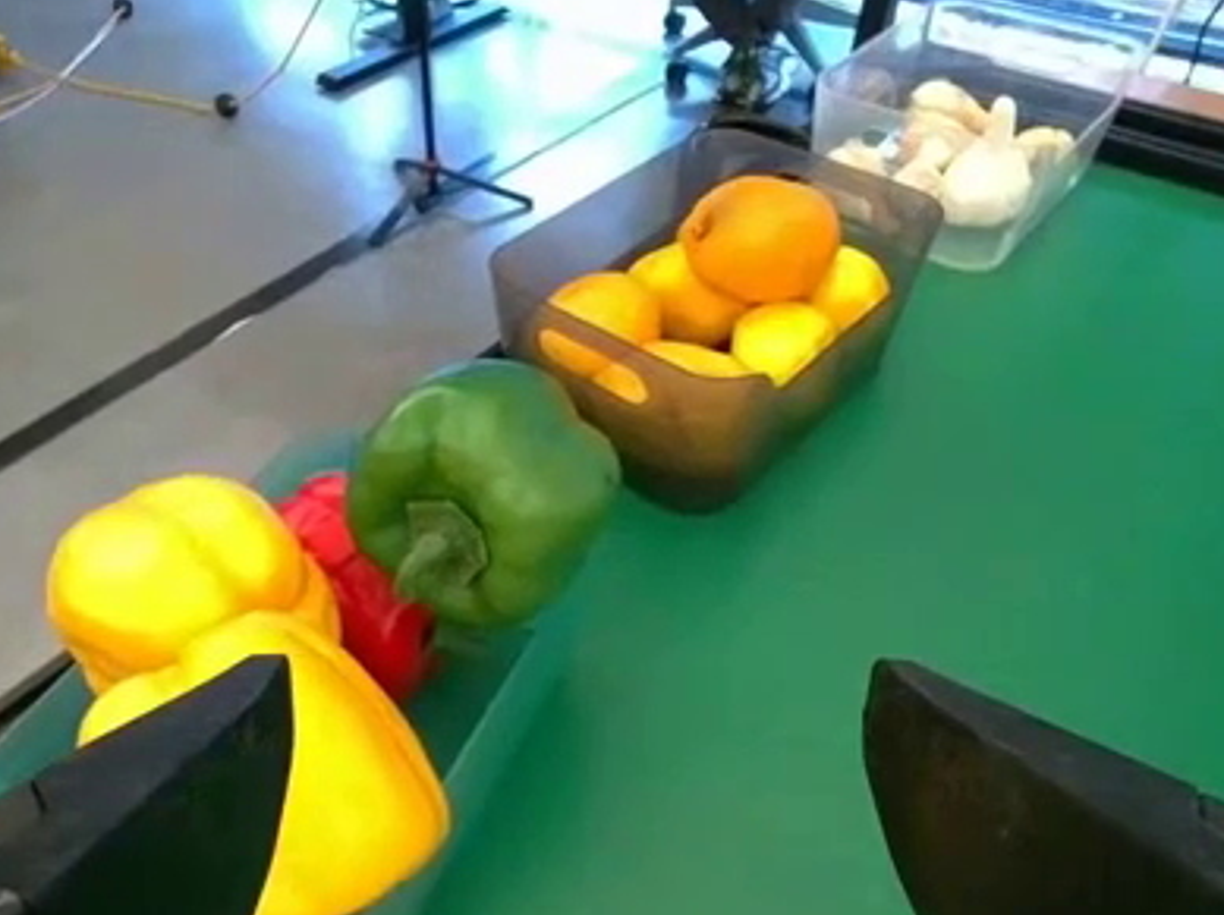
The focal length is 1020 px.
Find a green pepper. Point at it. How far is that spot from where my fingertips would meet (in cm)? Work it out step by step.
Where the fingertips would meet: at (588, 703), depth ≈ 11.0 cm
Green pepper: at (479, 488), depth ≈ 28.6 cm
Ahead = object depth − fingertip depth = 28.6 − 11.0 = 17.6 cm
Right of the fingertips ≈ -1.4 cm
Down from the fingertips ≈ -2.9 cm
Straight-line distance = √(ahead² + right² + down²) = √(17.6² + (-1.4)² + (-2.9)²) = 17.9 cm
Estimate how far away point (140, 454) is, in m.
1.77
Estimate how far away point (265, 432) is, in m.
1.80
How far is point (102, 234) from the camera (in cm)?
227.1
